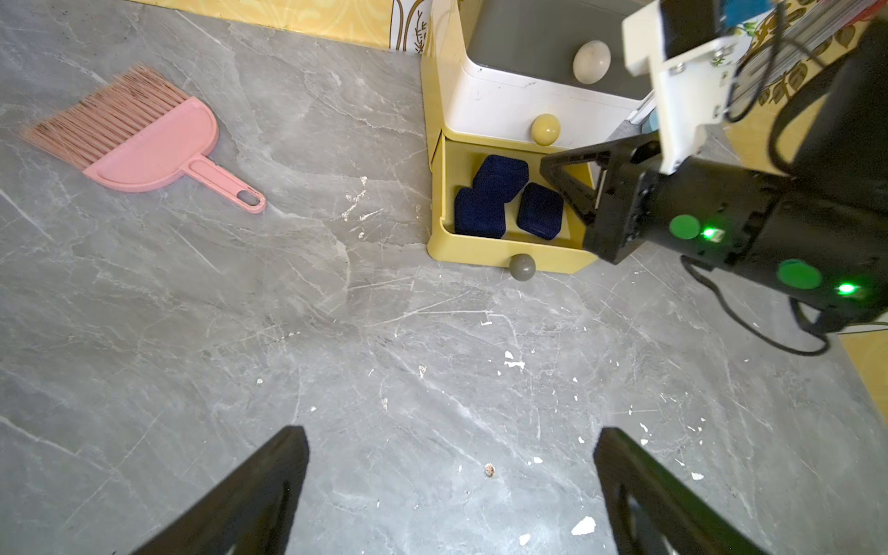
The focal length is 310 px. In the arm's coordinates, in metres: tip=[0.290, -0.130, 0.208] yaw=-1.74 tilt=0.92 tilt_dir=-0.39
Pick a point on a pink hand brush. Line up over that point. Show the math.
Pink hand brush: pixel (137, 135)
Going straight down, the gripper lands at: (383, 427)
Error right in the picture ≈ -0.260 m
Error up in the picture ≈ 0.246 m
Picture right, in the arm's axes = (cos(yaw), sin(yaw)) = (cos(-1.74), sin(-1.74)) = (-0.168, -0.986)
Picture up, in the arm's axes = (-sin(yaw), cos(yaw)) = (0.986, -0.168)
Move = error right · picture right + error up · picture up = -0.260 · (-0.168, -0.986) + 0.246 · (0.986, -0.168) = (0.286, 0.215) m
Goal = tip + move = (0.290, -0.130) + (0.286, 0.215) = (0.576, 0.085) m
Distance to move = √(0.286² + 0.215²) = 0.358 m
Already lined up (within 0.02 m)? 0.358 ≥ 0.02, so no
